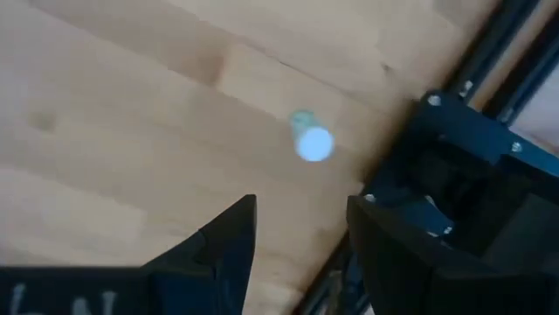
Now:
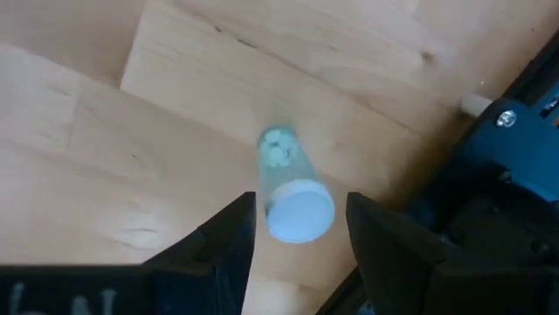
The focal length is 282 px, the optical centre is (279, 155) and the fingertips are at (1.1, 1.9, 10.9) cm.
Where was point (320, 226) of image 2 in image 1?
[326, 148]
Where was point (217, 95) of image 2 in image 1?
[268, 92]
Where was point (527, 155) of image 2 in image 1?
[452, 123]
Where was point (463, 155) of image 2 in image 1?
[412, 124]
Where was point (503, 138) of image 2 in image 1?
[435, 113]
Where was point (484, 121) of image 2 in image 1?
[421, 102]
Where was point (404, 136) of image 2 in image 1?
[377, 116]
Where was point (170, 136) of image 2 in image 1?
[240, 117]
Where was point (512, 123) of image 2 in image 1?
[438, 103]
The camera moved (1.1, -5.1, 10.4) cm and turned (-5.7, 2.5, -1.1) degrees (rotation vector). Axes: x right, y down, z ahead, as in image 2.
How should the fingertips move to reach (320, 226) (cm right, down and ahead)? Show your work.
Same point in image 1: (326, 148)
Lens distortion: small
With the camera's turn undone = (326, 148) rotated by (5.7, -2.5, 1.1) degrees = (314, 121)
Shift in y = 121 - 226 = -105 px
Pixels from centre = 121 - 155 = -34 px
Depth = (focal length * move down - pixels from centre * move ahead) / shift = (282 * (-5.1) - (-34) * 10.4) / (-105) = (-1438.2 - (-353.6)) / (-105) = -1084.6 / (-105) = 10.3 cm
Right of the camera = (x - centre x) * depth / focal length = (320 - 279) * 10.3 / 282 = 1.5 cm
Down from the camera = (y - centre y) * depth / focal length = (226 - 155) * 10.3 / 282 = 2.6 cm
Offset = (right, down, depth) - fingertips = (1.5, 2.6, 10.3) - (1.1, 1.9, 10.9) = (0.4, 0.7, -0.6) cm
Would closing now pinch that exact spot? yes
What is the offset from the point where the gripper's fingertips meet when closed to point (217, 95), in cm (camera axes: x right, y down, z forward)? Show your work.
Same point in image 1: (268, 92)
Lens distortion: small
With the camera's turn undone = (268, 92) rotated by (5.7, -2.5, 1.1) degrees = (257, 61)
Shift in x = 257 - 217 = 40 px
Pixels from centre = 257 - 279 = -22 px
Depth = (focal length * move right - pixels from centre * move ahead) / shift = (282 * 1.1 - (-22) * 10.4) / 40 = (310.2 - (-228.8)) / 40 = 539 / 40 = 13.5 cm
Right of the camera = (x - centre x) * depth / focal length = (217 - 279) * 13.5 / 282 = -3.0 cm
Down from the camera = (y - centre y) * depth / focal length = (95 - 155) * 13.5 / 282 = -2.9 cm
Offset = (right, down, depth) - fingertips = (-3.0, -2.9, 13.5) - (1.1, 1.9, 10.9) = (-4.1, -4.8, 2.6) cm
Would closing now pinch that exact spot? no
